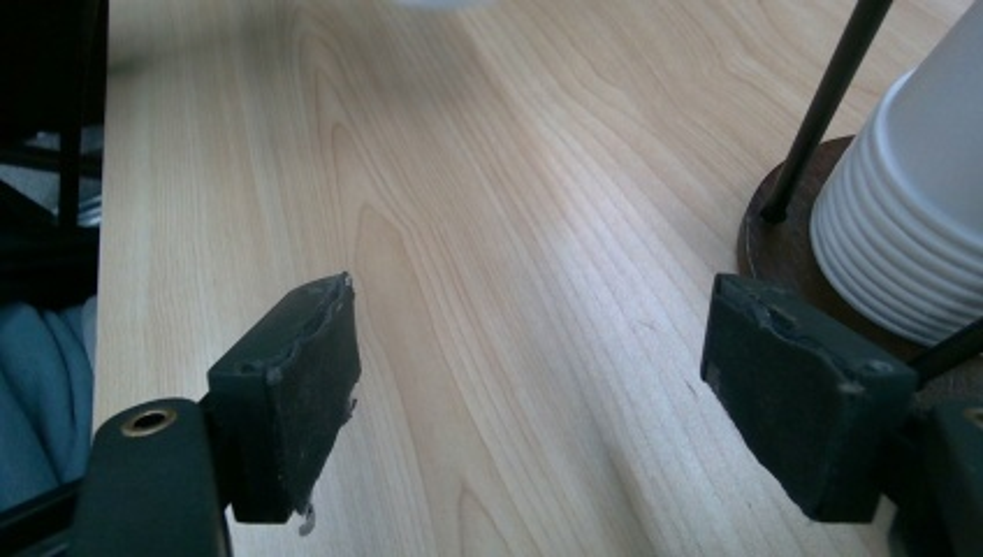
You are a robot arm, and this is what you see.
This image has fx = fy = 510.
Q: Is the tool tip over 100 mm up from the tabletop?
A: nope
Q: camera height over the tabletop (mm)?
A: 169
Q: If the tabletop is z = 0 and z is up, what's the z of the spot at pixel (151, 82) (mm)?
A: 0
